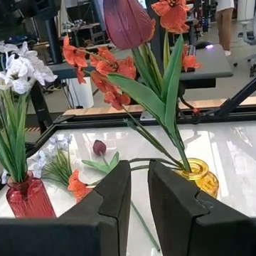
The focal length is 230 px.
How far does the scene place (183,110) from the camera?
27.44 inches

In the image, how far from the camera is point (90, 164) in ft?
1.71

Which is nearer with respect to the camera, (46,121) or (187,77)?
(187,77)

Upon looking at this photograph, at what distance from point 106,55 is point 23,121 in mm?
133

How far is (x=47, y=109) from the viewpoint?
8.315 ft

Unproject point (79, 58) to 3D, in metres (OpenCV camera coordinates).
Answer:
(-0.051, -0.072, 0.238)

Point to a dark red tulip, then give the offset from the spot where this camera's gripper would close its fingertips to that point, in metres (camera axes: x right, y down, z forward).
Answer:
(129,22), offset (-0.005, -0.098, 0.060)

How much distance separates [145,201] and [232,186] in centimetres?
15.9

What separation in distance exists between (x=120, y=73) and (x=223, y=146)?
405mm

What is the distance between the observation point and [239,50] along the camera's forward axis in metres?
4.26

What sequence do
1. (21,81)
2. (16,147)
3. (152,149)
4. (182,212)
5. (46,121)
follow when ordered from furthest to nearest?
(46,121) > (152,149) > (16,147) > (21,81) > (182,212)

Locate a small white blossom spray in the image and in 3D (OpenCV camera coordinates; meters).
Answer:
[18, 71], at (-0.118, -0.061, 0.242)

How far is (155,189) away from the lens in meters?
0.09

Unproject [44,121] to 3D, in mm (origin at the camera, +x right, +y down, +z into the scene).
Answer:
(-941, -68, 2548)

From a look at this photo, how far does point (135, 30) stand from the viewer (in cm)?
17.4

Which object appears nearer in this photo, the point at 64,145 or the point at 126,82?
the point at 126,82

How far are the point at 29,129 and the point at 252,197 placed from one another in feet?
9.26

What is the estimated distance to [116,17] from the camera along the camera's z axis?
16.9 centimetres

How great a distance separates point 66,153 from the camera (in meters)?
0.57
